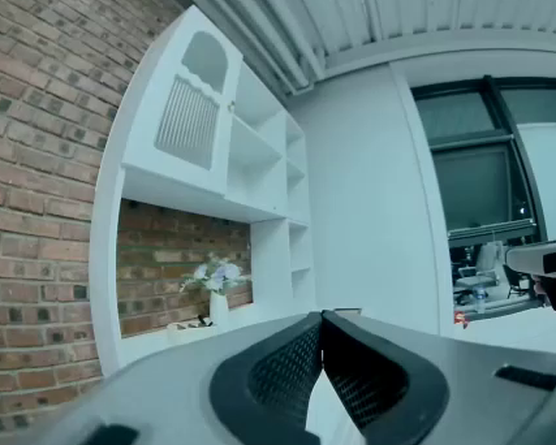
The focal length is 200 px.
**Question:** I want to know how far the surface at (442, 285) is from the camera. Tell me briefly.
**Answer:** Estimated at 38.2 in.

**Question:** Any idea how far the surface at (389, 111) is from the surface at (462, 168)? Tell me briefly.
**Answer:** It's about 33.2 in.

**Question:** Please tell me the depth of the surface at (455, 237) as seen from the camera. Tell me briefly.
**Answer:** It's about 46.3 in away.

**Question:** Along the viewing direction, how far away is the surface at (462, 168)? Tell me briefly.
**Answer:** Looks like 48.2 in.

